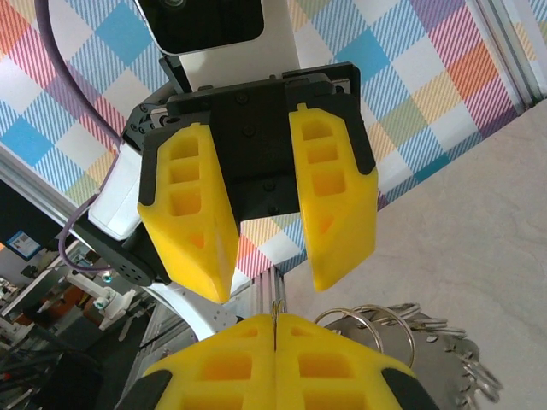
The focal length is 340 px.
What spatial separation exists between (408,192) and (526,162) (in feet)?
0.746

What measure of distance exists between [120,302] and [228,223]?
148.9 cm

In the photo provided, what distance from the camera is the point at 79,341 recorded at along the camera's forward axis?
3.570m

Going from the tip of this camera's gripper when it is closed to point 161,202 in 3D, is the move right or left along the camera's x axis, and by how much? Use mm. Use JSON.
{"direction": "left", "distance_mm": 37}

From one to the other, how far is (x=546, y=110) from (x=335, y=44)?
1.448 ft

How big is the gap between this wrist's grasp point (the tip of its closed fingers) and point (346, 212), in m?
0.040

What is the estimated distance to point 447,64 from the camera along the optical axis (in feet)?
2.358

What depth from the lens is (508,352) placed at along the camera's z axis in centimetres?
41.2

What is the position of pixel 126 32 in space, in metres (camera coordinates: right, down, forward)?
(-0.289, -0.354, 0.675)

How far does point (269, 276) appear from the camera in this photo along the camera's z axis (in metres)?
0.911

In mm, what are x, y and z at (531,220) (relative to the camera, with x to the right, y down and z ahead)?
(408, 23, 518)

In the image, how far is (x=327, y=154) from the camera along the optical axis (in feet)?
0.382

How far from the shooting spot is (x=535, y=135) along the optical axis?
637 millimetres

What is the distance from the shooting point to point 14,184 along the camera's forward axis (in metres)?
0.776

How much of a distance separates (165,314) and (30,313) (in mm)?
3173

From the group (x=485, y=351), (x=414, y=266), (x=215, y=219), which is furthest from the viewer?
(x=414, y=266)

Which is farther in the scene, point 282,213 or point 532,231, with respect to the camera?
point 532,231

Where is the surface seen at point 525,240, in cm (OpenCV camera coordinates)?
(38.6, 5.2, 50.2)

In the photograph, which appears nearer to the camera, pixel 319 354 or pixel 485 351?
pixel 319 354

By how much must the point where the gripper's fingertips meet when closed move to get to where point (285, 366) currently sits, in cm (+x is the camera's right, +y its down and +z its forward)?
(0.2, -0.4, -2.8)

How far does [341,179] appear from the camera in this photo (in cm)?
11.0

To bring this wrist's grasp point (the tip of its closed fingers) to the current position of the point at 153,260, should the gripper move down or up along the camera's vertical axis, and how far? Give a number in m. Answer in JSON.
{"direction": "down", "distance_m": 0.037}

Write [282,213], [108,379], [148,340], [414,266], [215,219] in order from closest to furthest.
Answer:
[215,219] → [282,213] → [414,266] → [148,340] → [108,379]

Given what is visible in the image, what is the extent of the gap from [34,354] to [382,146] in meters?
3.702

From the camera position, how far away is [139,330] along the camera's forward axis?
3349 millimetres

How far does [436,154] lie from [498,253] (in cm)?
36.1

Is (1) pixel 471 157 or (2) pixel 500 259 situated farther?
(1) pixel 471 157
